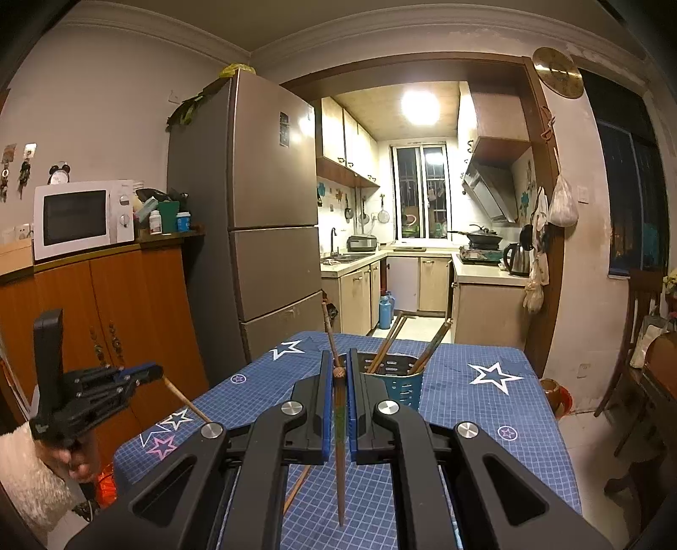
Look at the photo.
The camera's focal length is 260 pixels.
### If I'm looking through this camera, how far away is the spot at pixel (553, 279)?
approximately 1023 mm

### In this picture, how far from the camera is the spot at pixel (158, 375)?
approximately 232 mm

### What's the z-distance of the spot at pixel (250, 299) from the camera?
approximately 963 mm

